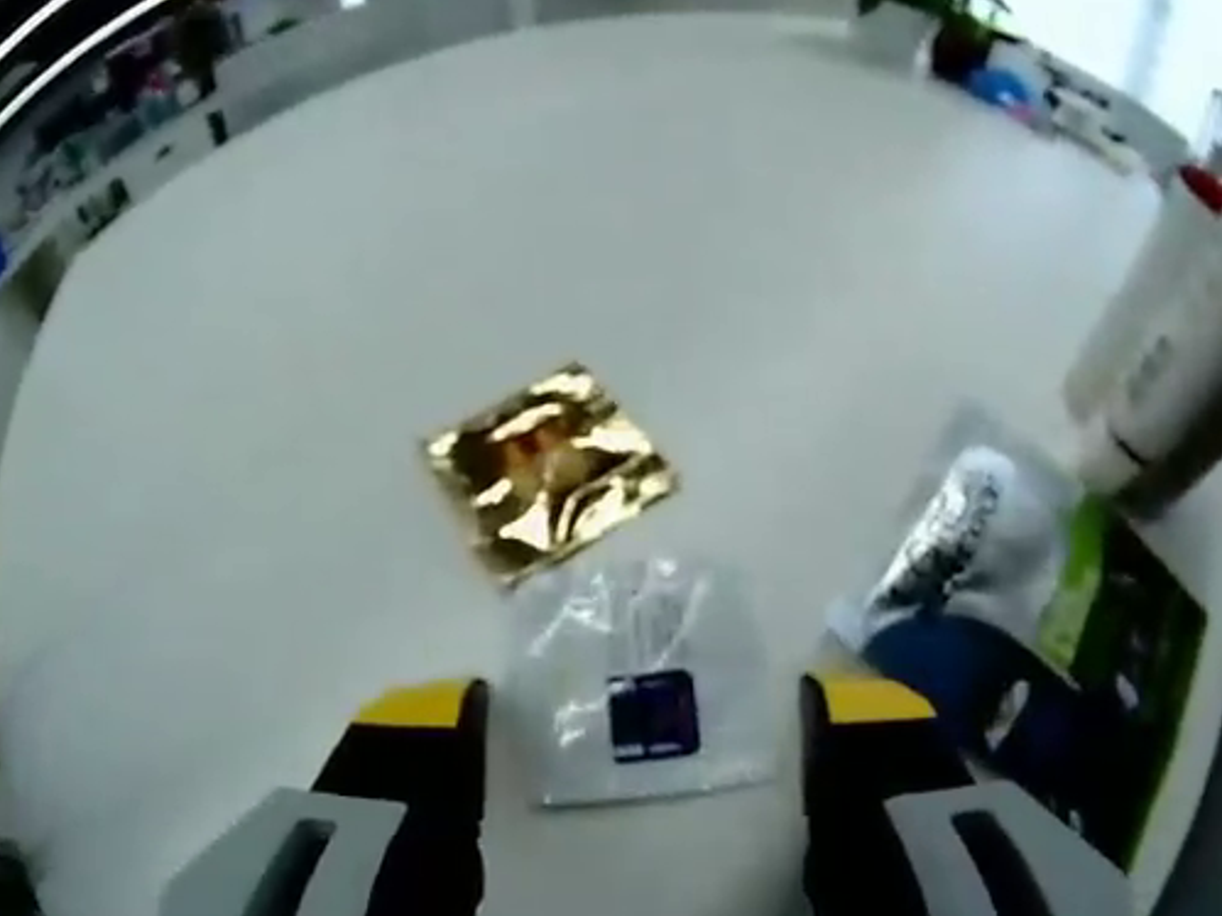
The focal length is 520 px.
If a slot were cut just big enough for the gold foil sachet near 544,469 to pass through lying flat, could the dark square also pass through it? yes
Should I tell someone to clear more table space for the gold foil sachet near 544,469 than for the dark square? yes
Cutting away the image from the top down, is the gold foil sachet near 544,469 gone before the dark square? yes
